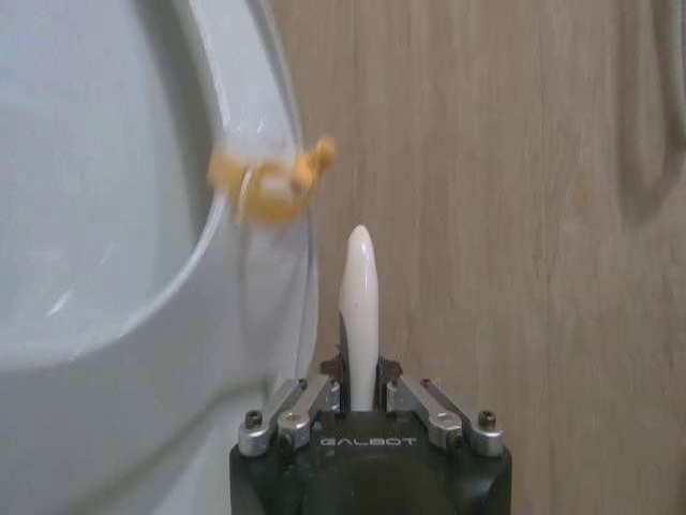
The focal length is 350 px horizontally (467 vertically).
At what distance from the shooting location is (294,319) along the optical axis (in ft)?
0.949

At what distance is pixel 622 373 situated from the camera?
0.389m

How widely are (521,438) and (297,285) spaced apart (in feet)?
1.119

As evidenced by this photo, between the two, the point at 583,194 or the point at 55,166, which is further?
the point at 583,194

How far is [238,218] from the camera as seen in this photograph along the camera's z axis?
0.237 m

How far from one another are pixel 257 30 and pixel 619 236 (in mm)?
427

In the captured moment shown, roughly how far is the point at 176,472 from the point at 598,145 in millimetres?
494

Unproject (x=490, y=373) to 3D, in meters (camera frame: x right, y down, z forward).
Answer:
(0.197, 0.109, 0.463)

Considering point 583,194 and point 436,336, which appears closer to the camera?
point 583,194

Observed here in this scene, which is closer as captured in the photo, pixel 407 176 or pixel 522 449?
pixel 522 449

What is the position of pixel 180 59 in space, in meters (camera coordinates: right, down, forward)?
(-0.129, -0.123, 0.279)

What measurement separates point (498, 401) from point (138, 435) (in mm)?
419

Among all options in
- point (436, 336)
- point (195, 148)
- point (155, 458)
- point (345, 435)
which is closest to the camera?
point (345, 435)

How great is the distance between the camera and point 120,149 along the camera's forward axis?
249mm

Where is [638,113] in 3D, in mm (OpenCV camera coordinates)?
(335, -129, 389)

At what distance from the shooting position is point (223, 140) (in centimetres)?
24.9

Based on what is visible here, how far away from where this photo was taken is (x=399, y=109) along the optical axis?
0.550 meters

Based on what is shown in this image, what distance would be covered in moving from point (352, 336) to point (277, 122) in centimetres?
17.4

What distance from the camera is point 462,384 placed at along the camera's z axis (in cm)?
48.3

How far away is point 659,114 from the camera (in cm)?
37.9

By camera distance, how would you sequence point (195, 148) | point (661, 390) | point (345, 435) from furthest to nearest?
point (661, 390)
point (195, 148)
point (345, 435)

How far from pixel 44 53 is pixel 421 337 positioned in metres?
0.461

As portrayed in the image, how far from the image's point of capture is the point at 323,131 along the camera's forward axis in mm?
631
